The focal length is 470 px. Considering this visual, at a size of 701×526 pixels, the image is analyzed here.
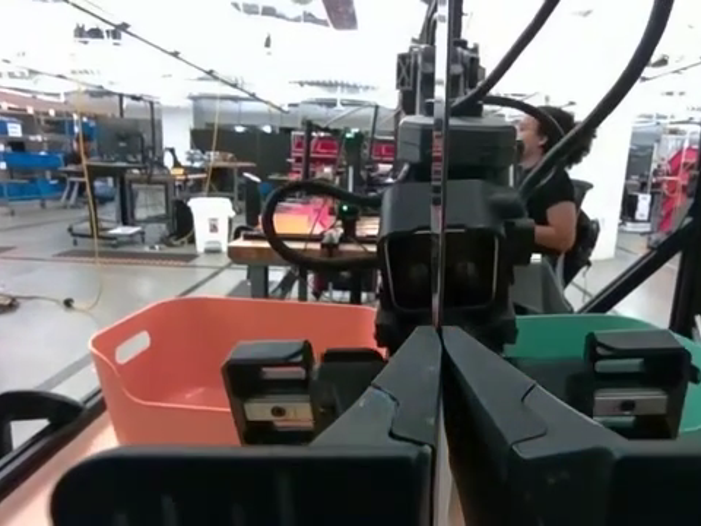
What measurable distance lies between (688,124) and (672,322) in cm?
527.5

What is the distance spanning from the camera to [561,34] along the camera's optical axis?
4.481 m

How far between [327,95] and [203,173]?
1.617m

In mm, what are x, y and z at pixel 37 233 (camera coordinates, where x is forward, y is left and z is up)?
(5579, 3454, 331)

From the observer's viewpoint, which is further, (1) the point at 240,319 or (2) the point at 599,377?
(1) the point at 240,319

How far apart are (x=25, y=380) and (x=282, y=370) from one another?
9.657ft

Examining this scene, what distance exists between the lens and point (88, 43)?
16.574ft

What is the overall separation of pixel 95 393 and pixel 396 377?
582mm

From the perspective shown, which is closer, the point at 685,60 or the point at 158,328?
the point at 158,328

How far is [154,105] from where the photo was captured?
5.229 meters

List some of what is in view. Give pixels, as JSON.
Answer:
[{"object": "person", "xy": [548, 174]}]

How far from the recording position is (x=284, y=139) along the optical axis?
5209mm

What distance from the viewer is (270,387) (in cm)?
19.5

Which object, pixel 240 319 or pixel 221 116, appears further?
pixel 221 116

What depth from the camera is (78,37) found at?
16.432 feet

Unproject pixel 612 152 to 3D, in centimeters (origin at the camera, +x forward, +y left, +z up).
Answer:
(431.5, -252.3, 106.4)

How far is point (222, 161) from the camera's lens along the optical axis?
5.310 m

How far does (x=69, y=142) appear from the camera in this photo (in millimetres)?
5438
